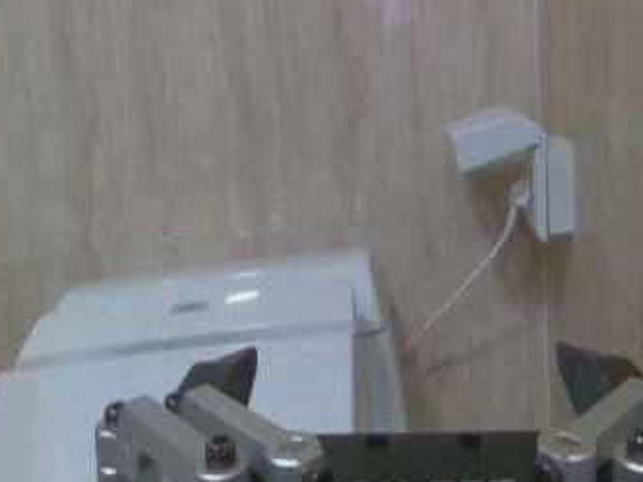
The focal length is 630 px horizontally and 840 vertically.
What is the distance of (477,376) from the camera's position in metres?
0.918

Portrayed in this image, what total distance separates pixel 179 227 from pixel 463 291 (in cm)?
42.9

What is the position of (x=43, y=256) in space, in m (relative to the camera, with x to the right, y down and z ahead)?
(-0.409, 0.015, 0.967)

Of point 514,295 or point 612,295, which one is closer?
point 612,295

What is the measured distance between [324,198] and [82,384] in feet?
1.310

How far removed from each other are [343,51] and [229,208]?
0.243m

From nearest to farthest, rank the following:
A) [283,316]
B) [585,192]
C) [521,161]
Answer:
1. [283,316]
2. [585,192]
3. [521,161]

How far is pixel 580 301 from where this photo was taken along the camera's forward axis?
82.1cm

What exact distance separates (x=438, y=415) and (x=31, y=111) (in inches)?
27.30

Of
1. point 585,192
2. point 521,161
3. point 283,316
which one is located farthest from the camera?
point 521,161

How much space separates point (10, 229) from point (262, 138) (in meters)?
0.386

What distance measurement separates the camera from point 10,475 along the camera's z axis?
2.022ft

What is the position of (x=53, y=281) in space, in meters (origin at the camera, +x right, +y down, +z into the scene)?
(-0.395, 0.043, 0.970)

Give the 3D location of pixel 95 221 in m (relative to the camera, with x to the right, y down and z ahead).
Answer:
(-0.332, -0.024, 0.960)

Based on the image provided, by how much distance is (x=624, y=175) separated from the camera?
64.4 centimetres

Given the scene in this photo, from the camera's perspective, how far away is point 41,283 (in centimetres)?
97.1

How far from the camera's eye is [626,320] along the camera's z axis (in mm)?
671

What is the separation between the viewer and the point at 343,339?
2.056 feet

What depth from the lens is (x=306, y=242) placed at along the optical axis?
0.941m

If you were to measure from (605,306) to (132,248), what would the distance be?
0.668 metres

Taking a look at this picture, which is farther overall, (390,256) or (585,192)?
(390,256)

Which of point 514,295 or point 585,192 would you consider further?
point 514,295

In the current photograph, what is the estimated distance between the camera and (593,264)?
76.0 cm
